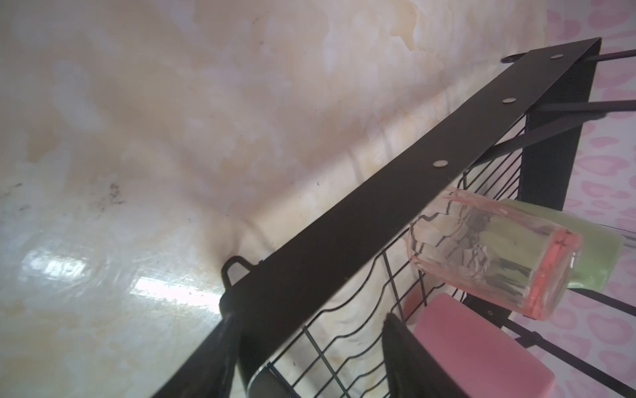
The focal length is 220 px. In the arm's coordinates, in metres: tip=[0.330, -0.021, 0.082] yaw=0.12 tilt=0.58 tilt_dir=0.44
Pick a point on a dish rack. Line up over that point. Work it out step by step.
Dish rack: pixel (361, 221)
Where the gripper would land: (249, 249)
Offset right in the image ≈ 0.047 m
Offset up in the image ≈ 0.030 m
Image right, in the arm's axes = (cos(yaw), sin(yaw)) = (cos(0.12), sin(0.12)) = (0.993, 0.120)
Image up, in the arm's axes = (-sin(yaw), cos(yaw)) = (-0.120, 0.993)
Move = offset right * image right + offset up * image up = 0.047 * (0.993, 0.120) + 0.030 * (-0.120, 0.993) = (0.043, 0.035) m
New position = tip + move = (0.330, -0.021) + (0.043, 0.035) = (0.373, 0.014) m
Length of the move = sqrt(0.043^2 + 0.035^2) = 0.055 m
Lined up to begin with (within 0.02 m)? 0.055 >= 0.02, so no
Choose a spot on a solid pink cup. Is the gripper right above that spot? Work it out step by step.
Solid pink cup: pixel (482, 347)
Where the gripper would land: (249, 249)
Offset right in the image ≈ 0.199 m
Offset up in the image ≈ -0.121 m
Image right, in the arm's axes = (cos(yaw), sin(yaw)) = (cos(0.12), sin(0.12)) = (0.993, 0.120)
Image up, in the arm's axes = (-sin(yaw), cos(yaw)) = (-0.120, 0.993)
Move = offset right * image right + offset up * image up = 0.199 * (0.993, 0.120) + (-0.121) * (-0.120, 0.993) = (0.212, -0.096) m
New position = tip + move = (0.330, -0.021) + (0.212, -0.096) = (0.542, -0.117) m
Length of the move = sqrt(0.212^2 + (-0.096)^2) = 0.233 m
Lined up (within 0.02 m)? 0.233 >= 0.02, so no
